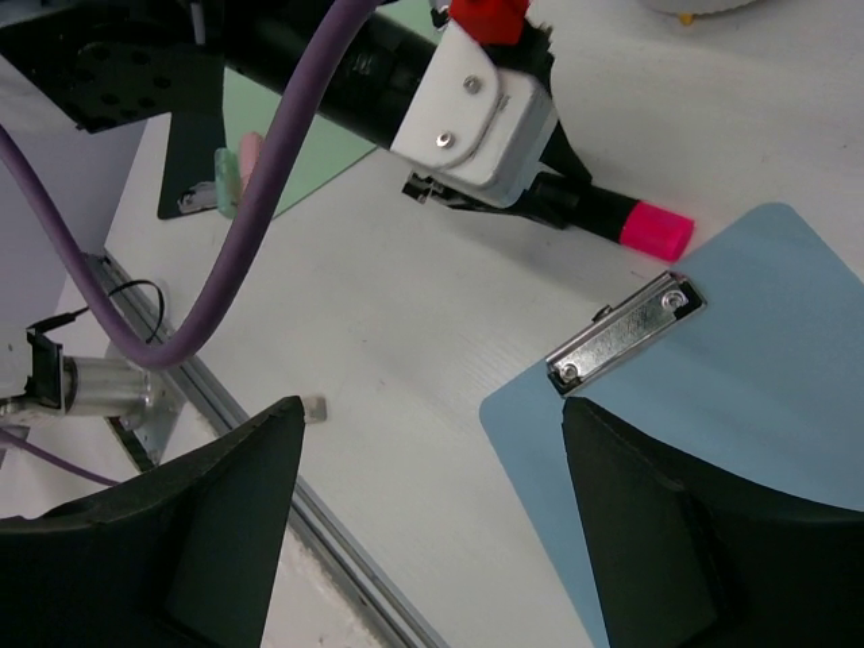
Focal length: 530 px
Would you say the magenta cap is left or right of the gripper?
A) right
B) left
A
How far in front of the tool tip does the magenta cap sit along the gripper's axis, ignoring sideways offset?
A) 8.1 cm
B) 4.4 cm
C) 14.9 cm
C
